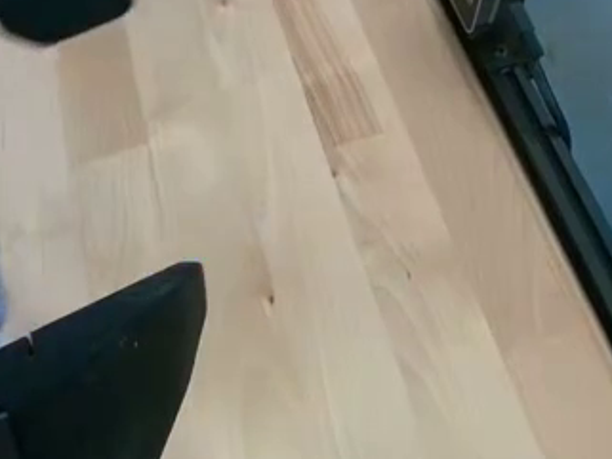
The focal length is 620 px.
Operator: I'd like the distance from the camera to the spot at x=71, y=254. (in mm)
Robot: It's roughly 349 mm from the lens.
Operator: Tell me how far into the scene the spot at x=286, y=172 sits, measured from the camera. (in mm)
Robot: Approximately 348 mm.
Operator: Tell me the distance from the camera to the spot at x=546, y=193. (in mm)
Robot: I'd estimate 318 mm.
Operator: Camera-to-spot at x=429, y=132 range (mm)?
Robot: Depth: 344 mm.
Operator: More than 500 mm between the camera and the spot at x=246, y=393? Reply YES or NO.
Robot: NO
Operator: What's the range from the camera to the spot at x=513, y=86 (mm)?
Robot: That's 343 mm.
